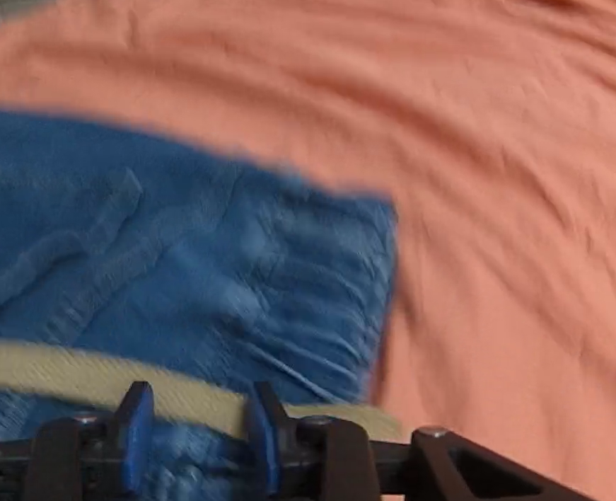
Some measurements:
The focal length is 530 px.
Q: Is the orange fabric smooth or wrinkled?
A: The orange fabric is wrinkled.
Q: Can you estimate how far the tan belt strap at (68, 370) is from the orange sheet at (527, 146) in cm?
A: 32.4
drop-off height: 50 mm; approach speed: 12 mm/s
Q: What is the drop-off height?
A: 50 mm
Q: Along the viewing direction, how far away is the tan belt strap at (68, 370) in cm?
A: 16.8
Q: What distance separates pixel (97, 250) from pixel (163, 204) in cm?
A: 4.1
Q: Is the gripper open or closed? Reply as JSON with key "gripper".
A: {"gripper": "open"}
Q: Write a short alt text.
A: Gripper over blue denim on orange fabric
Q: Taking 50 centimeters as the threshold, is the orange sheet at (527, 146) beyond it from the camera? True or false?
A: False.
